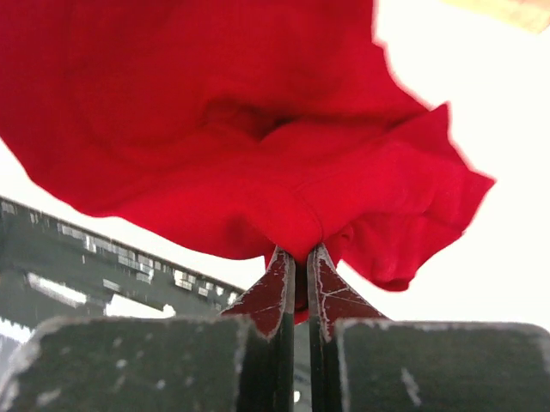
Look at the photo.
Operator: Camera-to-point at <247, 288> range? Tell me briefly.
Robot: 416 mm, roughly.
Operator: Give me the depth of the point at <450, 53>. Answer in a sentence.
Robot: I'd estimate 424 mm.
Operator: What's the camera-distance offset of the point at <433, 15> beyond the point at <238, 335>? Tell me briefly.
Robot: Roughly 396 mm farther from the camera.
Operator: Range to the point at <167, 299>? Tell me briefly.
Robot: Somewhere near 421 mm.
